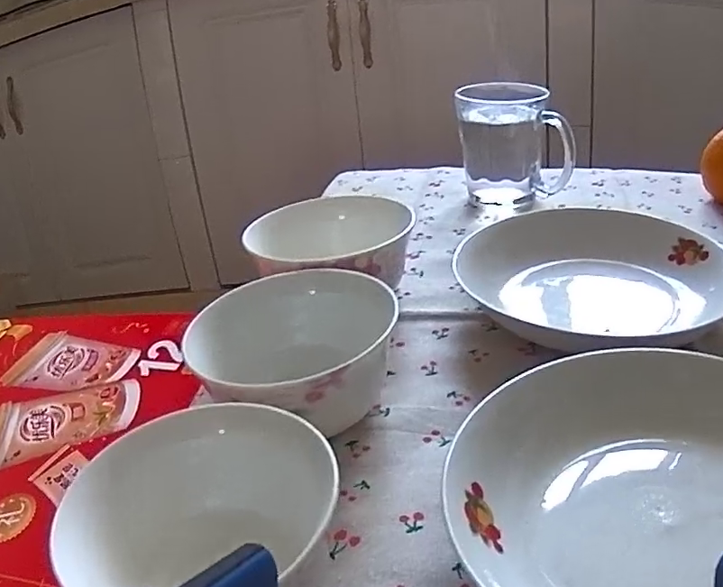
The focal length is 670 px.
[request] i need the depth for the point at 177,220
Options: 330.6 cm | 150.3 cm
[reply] 150.3 cm
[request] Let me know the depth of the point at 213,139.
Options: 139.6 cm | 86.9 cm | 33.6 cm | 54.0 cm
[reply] 139.6 cm
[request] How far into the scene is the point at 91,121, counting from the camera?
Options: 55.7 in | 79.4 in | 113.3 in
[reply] 55.7 in
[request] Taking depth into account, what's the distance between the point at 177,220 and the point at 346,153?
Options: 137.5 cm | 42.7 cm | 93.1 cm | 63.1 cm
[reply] 42.7 cm
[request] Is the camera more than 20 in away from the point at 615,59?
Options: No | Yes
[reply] Yes
